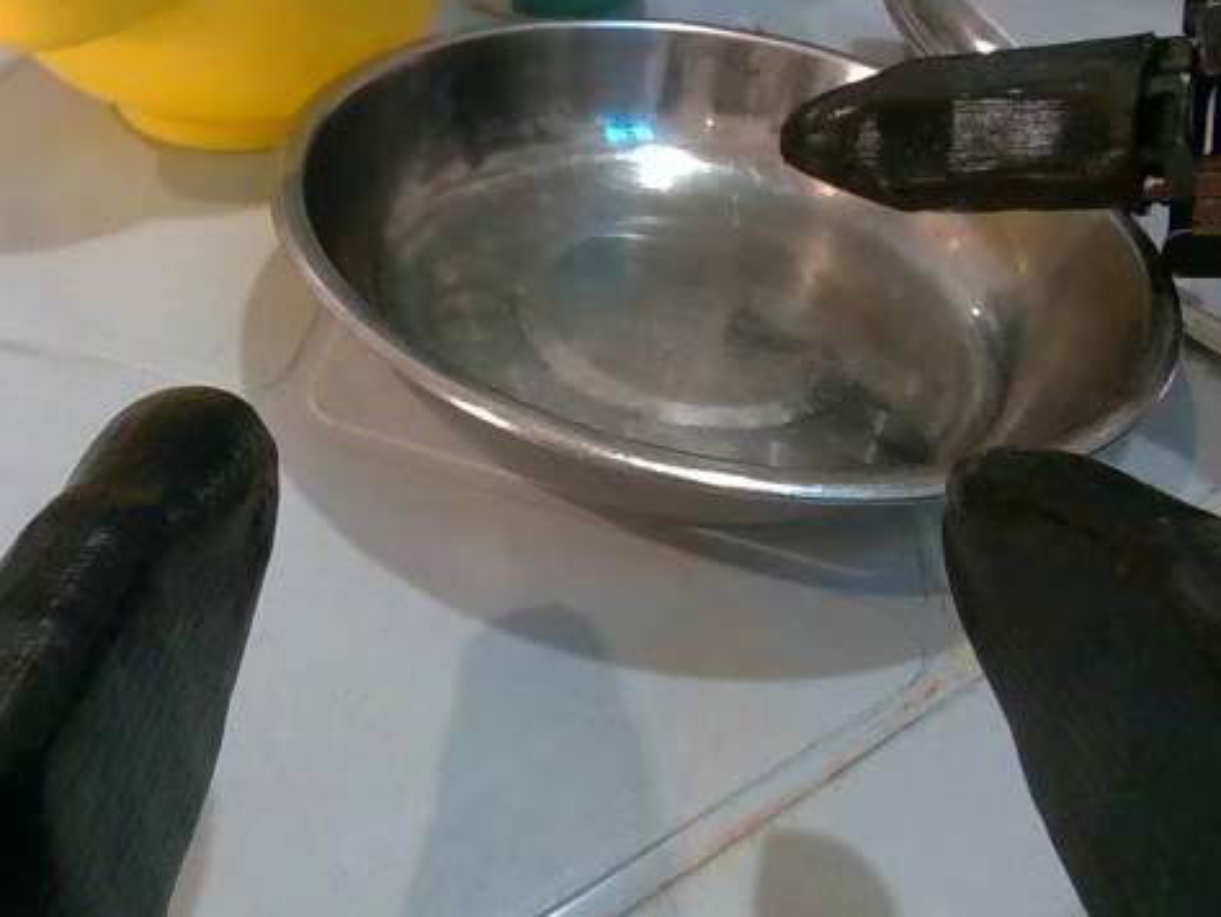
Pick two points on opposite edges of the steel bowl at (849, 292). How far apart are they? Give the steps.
True size ≈ 14.5 cm
Edge pixels: (280, 221), (1177, 333)
Size in pixels = √((1177 - 280)² + (333 - 221)²) = 904 px
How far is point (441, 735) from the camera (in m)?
0.14
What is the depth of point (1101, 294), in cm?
18.7
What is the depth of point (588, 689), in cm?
14.3
